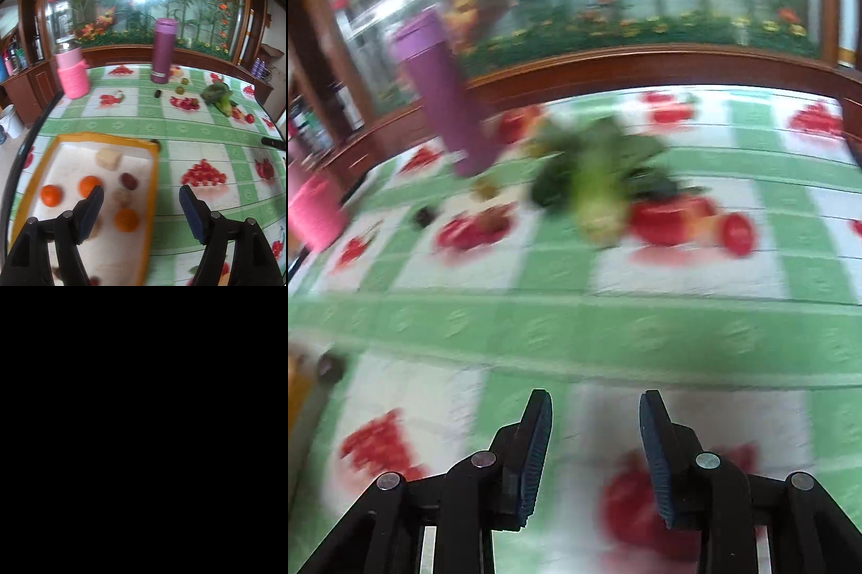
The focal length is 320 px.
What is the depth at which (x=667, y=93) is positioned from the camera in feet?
1.065

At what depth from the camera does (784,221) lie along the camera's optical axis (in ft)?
0.715

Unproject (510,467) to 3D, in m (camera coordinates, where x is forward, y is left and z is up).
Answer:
(0.074, 0.017, -0.047)

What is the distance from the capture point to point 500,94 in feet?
3.138

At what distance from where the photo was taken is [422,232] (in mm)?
313

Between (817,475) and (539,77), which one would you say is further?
(539,77)

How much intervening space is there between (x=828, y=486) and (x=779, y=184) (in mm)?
253

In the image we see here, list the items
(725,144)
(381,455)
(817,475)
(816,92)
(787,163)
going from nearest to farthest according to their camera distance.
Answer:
(817,475)
(381,455)
(787,163)
(725,144)
(816,92)

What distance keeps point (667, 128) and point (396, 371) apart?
365 millimetres

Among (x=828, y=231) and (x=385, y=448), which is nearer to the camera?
(x=385, y=448)

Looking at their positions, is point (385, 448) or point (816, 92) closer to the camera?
point (385, 448)

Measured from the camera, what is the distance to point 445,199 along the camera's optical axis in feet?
1.139

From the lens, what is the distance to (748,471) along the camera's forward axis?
0.123 meters

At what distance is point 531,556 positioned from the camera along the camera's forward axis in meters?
0.119

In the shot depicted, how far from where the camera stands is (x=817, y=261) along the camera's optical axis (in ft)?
0.615

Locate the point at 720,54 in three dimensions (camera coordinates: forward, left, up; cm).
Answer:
(72.2, -42.8, 73.1)

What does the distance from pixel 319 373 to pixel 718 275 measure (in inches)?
12.72

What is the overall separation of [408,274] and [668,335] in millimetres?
235

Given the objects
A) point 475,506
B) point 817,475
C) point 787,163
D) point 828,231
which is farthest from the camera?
point 787,163

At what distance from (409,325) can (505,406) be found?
116 mm

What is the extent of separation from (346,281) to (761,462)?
410 millimetres

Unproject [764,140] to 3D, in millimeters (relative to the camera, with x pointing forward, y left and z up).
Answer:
(291, -210, 172)

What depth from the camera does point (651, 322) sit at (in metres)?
0.189
